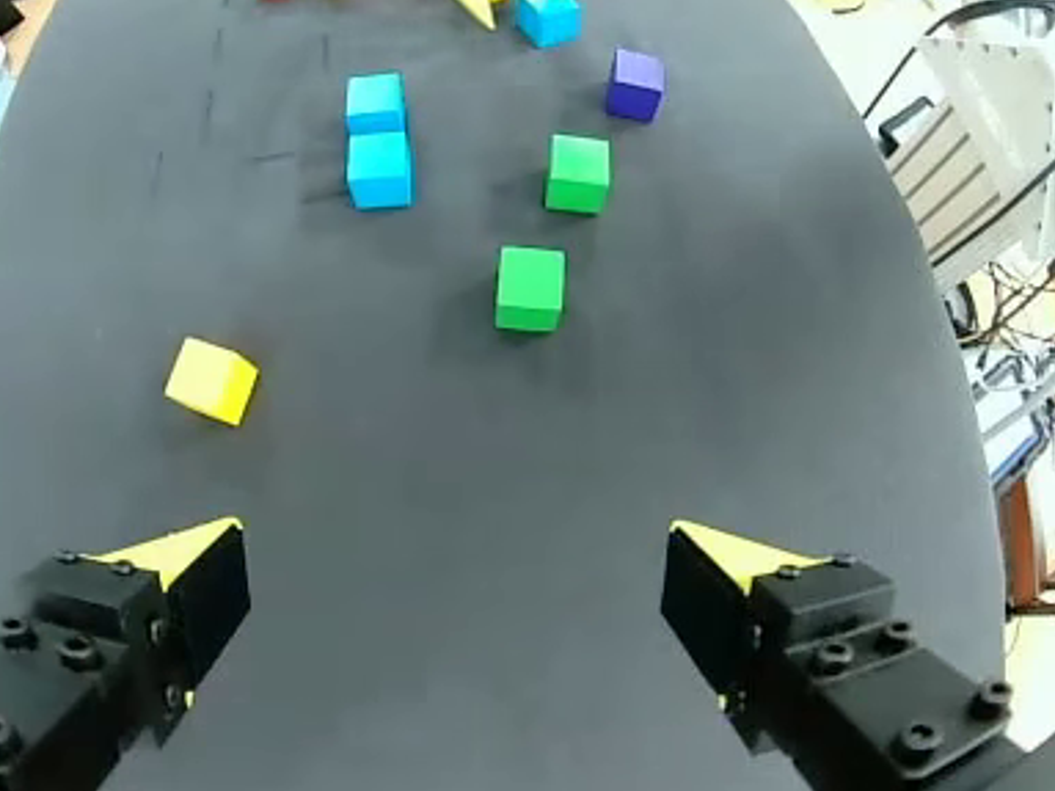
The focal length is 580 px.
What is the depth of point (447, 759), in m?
0.212
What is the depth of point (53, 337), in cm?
29.5
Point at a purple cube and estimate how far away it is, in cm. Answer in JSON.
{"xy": [637, 73], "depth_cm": 30.9}
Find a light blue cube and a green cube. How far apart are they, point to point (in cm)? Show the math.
Light blue cube: pixel (375, 97), depth ≈ 30.7 cm
Green cube: pixel (527, 293), depth ≈ 26.2 cm
Difference across the image ≈ 13.6 cm
Depth difference = 30.7 - 26.2 = 4.5 cm
Distance = sqrt(difference across the image^2 + depth difference^2) = sqrt(13.6^2 + 4.5^2) = 14.3 cm
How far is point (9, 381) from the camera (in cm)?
28.6
